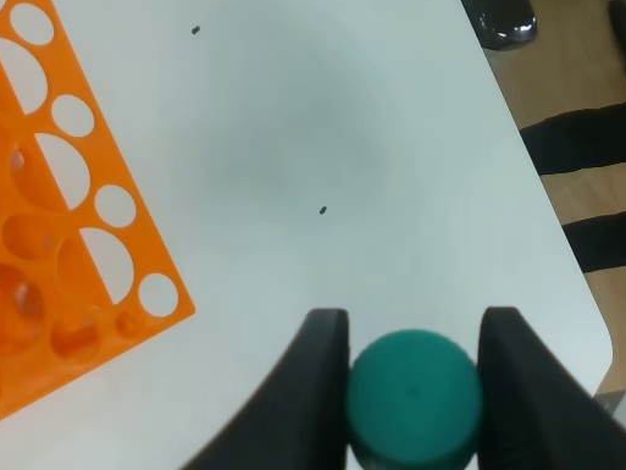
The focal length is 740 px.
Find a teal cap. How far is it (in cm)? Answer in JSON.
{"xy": [414, 398], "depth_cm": 10.6}
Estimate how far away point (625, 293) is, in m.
2.69
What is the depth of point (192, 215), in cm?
36.1
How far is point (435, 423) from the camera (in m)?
0.10
